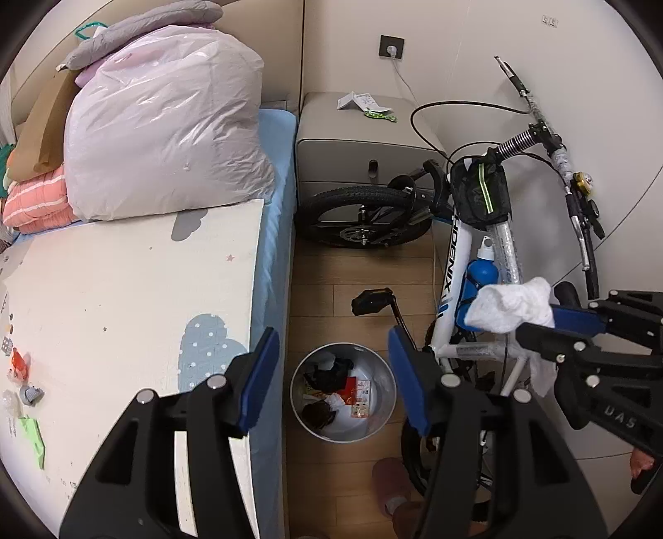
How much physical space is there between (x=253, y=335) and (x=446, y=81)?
41.82 inches

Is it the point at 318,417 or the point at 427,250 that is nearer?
the point at 318,417

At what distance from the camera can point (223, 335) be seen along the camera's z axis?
0.32 metres

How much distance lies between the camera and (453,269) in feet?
1.65

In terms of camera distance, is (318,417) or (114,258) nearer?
(114,258)

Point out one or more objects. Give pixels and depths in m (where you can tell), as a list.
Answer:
- grey nightstand [365,154]: 0.650 m
- white bicycle [465,248]: 0.486 m
- round metal trash bin [383,384]
- white play mat [124,290]: 0.337 m
- big plastic bag [166,137]: 0.301 m

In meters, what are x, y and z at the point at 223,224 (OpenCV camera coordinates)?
(-0.195, -0.079, 0.417)

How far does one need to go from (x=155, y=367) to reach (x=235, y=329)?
143 mm

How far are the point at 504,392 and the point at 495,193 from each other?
0.37m

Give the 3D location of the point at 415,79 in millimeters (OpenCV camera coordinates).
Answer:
(314, -719, 734)

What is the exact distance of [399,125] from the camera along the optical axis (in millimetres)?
689

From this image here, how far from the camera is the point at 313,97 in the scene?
77.6 cm

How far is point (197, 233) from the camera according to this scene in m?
0.41

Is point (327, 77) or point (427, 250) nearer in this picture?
point (327, 77)

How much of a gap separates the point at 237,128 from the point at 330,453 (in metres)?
0.86

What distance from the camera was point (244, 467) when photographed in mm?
226

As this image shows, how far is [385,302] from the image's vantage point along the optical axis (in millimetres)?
569

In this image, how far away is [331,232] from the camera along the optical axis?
2.772 feet
